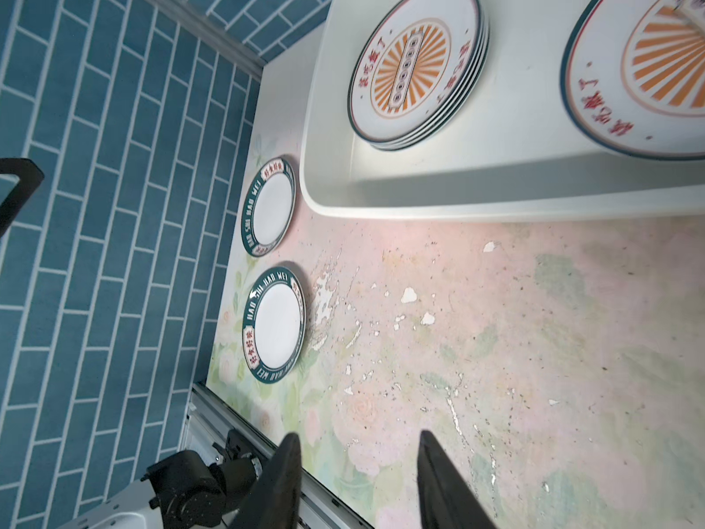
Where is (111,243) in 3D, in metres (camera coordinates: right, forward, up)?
(-0.456, 0.566, 0.036)

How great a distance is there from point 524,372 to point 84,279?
0.699 m

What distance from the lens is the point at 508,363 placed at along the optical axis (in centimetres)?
26.7

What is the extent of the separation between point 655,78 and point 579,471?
0.927 ft

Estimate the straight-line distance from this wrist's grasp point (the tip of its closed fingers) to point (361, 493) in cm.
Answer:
31.9

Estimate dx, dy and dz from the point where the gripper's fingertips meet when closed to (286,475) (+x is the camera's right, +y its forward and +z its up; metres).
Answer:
(-0.016, -0.019, 0.004)

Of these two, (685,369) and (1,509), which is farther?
(1,509)

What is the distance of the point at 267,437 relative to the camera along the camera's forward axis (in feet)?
1.565

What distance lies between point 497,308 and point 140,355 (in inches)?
26.60

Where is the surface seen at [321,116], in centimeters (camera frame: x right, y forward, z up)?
(-4.0, 39.8, 18.1)

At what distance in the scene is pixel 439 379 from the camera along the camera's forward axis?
30.5 cm

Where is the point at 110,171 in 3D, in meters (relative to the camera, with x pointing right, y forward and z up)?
(-0.450, 0.563, 0.161)

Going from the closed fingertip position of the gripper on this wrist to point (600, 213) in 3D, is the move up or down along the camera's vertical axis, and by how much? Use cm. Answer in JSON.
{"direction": "up", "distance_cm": 8.2}

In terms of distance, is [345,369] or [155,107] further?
[155,107]

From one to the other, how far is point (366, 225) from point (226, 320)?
0.402 m

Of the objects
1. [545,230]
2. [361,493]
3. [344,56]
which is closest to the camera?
[545,230]

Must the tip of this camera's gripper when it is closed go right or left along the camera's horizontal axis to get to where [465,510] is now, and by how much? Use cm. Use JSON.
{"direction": "right", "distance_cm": 2.5}

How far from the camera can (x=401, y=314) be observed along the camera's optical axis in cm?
35.1

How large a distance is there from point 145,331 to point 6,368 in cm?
19.0

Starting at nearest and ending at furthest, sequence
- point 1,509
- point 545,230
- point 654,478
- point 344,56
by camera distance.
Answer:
1. point 654,478
2. point 545,230
3. point 344,56
4. point 1,509

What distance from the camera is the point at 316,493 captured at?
0.383m

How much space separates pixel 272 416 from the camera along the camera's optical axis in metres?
0.477

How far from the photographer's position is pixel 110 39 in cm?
55.7

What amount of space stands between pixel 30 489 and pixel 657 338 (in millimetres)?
883

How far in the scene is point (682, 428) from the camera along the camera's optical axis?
19.2 cm

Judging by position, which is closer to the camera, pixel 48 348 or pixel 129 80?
pixel 48 348

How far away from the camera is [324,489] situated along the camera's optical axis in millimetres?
382
